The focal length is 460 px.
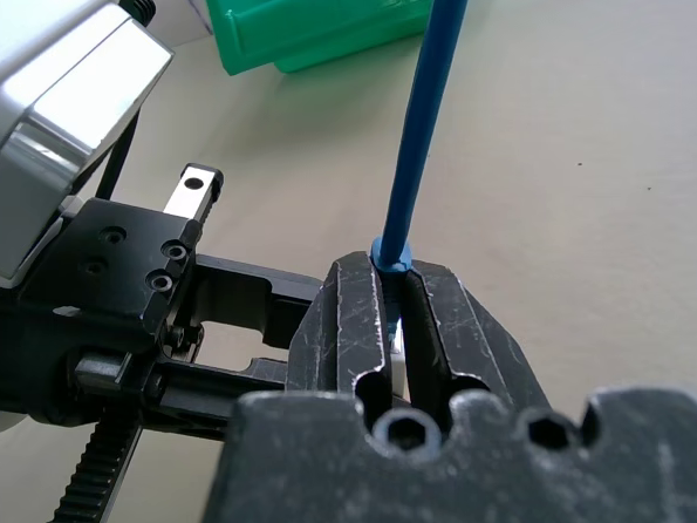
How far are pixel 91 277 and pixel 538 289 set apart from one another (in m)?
0.121

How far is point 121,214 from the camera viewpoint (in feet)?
0.376

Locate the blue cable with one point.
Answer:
[419,129]

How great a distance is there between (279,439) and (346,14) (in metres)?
0.223

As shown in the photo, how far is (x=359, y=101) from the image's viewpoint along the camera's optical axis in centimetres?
23.2

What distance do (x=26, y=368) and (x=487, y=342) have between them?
0.315ft

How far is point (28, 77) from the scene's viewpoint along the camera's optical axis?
6.8 cm

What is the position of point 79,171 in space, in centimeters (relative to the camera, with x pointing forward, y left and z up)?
(7.4, 4.4, 1.5)

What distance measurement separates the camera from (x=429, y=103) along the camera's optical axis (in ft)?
0.237

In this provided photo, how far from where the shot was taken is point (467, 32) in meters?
0.219

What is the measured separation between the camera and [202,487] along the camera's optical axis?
0.136 meters

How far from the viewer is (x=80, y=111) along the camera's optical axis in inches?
2.86

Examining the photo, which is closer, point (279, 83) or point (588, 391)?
point (588, 391)

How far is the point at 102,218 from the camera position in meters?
0.112

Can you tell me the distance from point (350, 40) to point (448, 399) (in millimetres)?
225

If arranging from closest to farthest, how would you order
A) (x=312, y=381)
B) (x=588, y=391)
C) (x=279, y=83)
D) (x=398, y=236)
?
(x=312, y=381)
(x=398, y=236)
(x=588, y=391)
(x=279, y=83)

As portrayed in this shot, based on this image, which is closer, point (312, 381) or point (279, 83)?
point (312, 381)

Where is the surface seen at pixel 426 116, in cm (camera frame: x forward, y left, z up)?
(7.4, -1.2, 2.3)
